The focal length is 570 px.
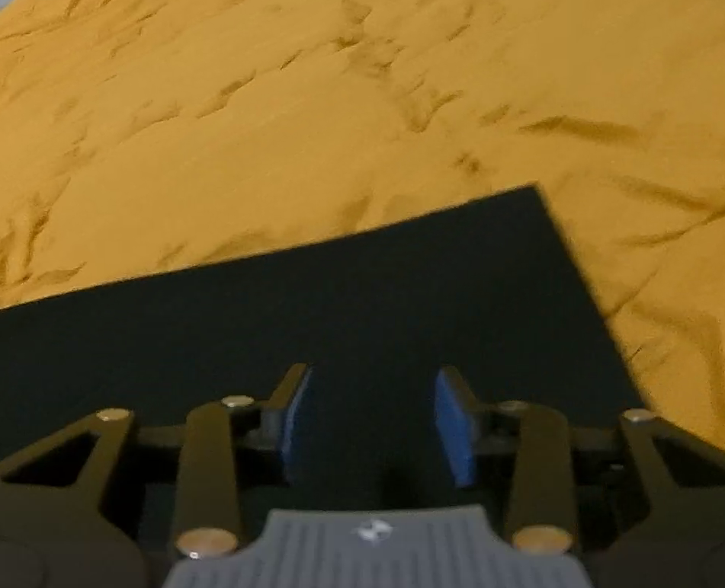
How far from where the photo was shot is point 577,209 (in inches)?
10.26

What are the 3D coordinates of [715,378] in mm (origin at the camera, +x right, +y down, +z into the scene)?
(127, 33, 177)

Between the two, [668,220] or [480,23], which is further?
[480,23]

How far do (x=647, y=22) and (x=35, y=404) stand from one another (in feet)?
1.645

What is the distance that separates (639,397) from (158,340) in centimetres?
23.1

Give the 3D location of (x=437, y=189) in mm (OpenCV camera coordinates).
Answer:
(40, -56, 300)

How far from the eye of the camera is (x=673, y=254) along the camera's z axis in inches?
8.72

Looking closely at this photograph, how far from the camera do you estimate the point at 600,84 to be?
0.316 meters

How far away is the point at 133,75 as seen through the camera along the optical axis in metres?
0.616

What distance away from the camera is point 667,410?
180 millimetres

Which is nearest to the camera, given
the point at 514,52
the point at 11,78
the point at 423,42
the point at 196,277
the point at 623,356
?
the point at 623,356

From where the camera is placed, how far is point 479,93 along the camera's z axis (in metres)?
0.351

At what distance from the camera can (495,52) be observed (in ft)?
1.281

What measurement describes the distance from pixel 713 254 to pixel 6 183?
639 millimetres

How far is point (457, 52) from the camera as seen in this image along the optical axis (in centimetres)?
40.6

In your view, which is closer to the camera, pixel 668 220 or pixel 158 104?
pixel 668 220

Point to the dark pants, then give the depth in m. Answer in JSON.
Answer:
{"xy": [200, 332], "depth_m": 0.282}

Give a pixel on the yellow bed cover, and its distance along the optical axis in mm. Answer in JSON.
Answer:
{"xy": [383, 35], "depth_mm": 464}

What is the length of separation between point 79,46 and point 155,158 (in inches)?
23.92
